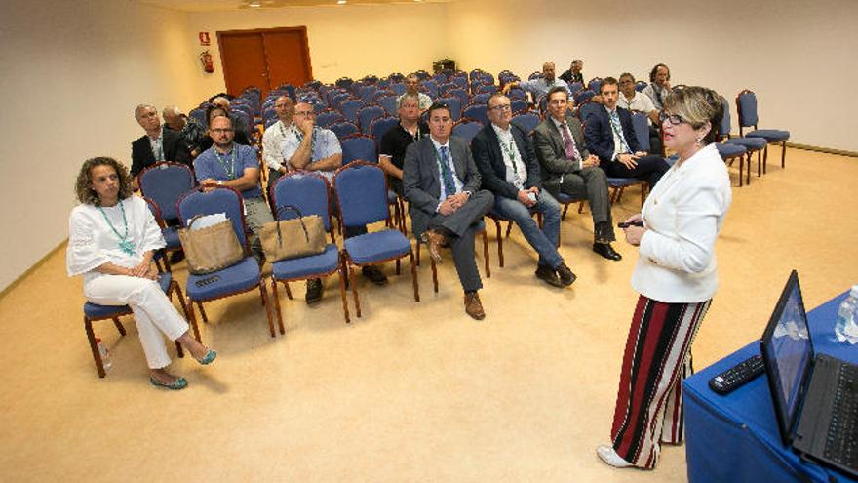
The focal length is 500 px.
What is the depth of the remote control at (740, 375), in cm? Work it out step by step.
Edges: (710, 390), (763, 361)
Real size parallel to the image plane: about 19.6 cm
Size in pixels = sqrt((763 - 710)^2 + (390 - 361)^2) = 60 px
Distance from the camera = focal length * real size / size in pixels = 500 * 19.6 / 60 = 163.3 cm
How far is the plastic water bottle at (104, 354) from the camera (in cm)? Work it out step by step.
Edges: (98, 336), (109, 369)
Real size parallel to the image plane: about 23.2 cm
Size in pixels = sqrt((109 - 98)^2 + (369 - 336)^2) = 35 px
Distance from the camera = focal length * real size / size in pixels = 500 * 23.2 / 35 = 331.4 cm
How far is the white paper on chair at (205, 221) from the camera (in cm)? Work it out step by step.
Edges: (188, 224), (227, 217)
Real size parallel to the image plane: about 28.3 cm
Size in pixels = sqrt((227 - 188)^2 + (224 - 217)^2) = 40 px
Distance from the camera = focal length * real size / size in pixels = 500 * 28.3 / 40 = 353.8 cm
